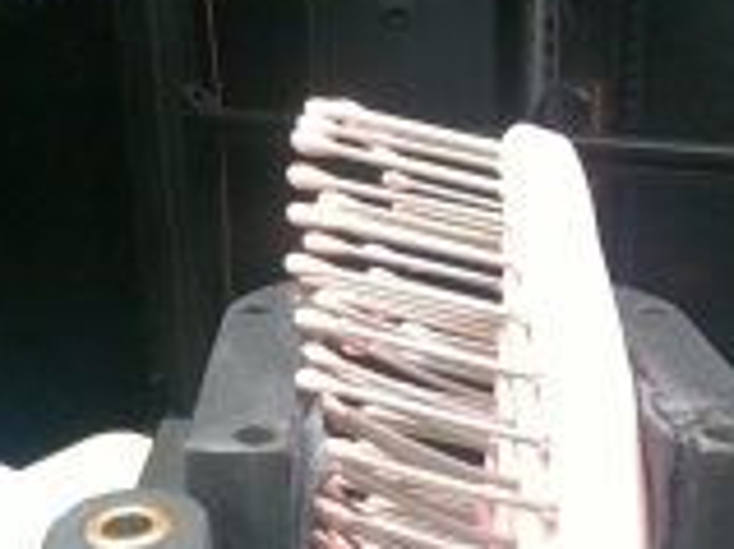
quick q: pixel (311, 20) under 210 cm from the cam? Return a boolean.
True
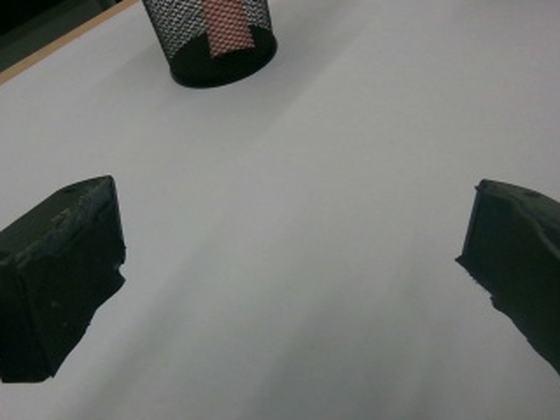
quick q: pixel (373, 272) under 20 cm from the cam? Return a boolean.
True
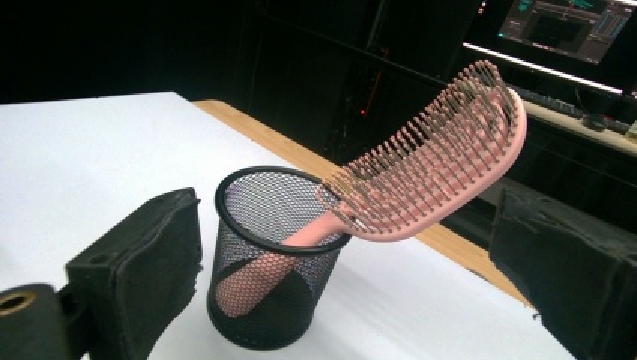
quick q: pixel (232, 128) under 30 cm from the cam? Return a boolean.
False
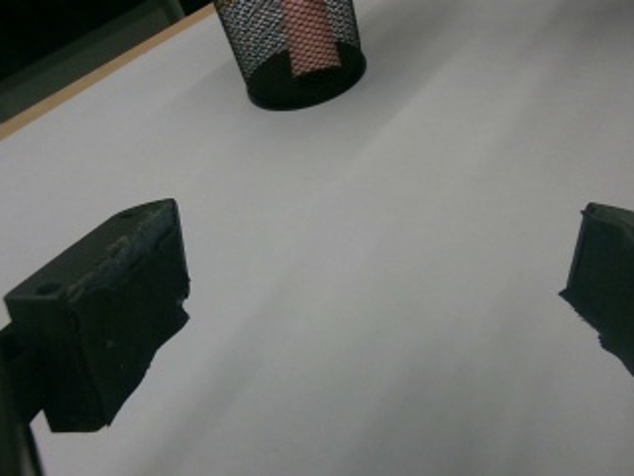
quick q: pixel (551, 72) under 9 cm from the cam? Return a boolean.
False
